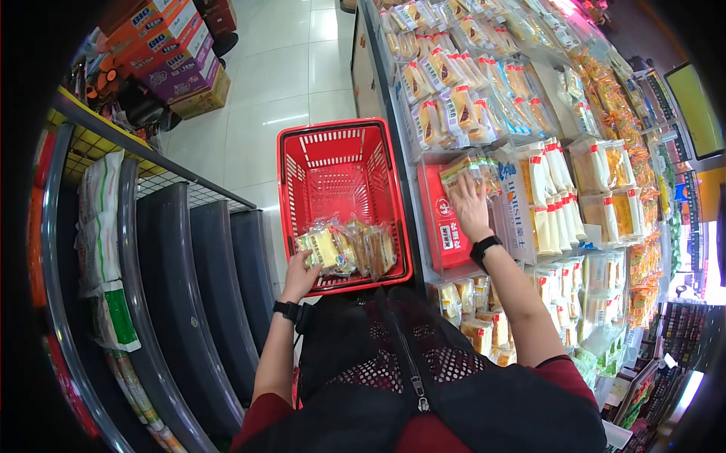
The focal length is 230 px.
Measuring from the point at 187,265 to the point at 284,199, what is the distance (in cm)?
38.2

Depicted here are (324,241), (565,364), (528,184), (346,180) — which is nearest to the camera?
(565,364)

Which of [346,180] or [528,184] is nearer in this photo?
[528,184]

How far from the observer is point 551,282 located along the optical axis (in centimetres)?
43.6

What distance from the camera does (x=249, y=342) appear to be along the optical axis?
2.610 ft

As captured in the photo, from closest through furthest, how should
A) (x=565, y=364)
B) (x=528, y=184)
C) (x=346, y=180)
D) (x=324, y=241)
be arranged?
(x=565, y=364) < (x=528, y=184) < (x=324, y=241) < (x=346, y=180)

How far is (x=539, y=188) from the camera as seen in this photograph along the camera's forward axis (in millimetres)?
427

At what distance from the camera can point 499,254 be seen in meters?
0.401

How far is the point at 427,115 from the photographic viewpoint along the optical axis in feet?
1.670

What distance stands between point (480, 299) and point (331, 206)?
61.4 cm

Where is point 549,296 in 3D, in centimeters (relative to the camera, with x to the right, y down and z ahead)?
(39.7, 14.4, 43.4)

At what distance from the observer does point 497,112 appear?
47.3 cm

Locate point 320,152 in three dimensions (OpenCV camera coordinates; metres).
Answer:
(-0.213, -0.289, 0.749)

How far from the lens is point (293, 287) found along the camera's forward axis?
44.6cm

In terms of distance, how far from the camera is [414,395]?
0.170 metres

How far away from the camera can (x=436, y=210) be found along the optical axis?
587 millimetres

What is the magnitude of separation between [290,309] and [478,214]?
1.416 feet

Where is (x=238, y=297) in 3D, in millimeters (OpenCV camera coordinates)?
(-603, 260, 816)

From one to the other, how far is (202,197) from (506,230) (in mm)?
1069

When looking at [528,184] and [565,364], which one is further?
[528,184]

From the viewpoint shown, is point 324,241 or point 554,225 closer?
point 554,225

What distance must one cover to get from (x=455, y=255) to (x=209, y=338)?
774 mm

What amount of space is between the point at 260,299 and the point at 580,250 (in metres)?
1.379
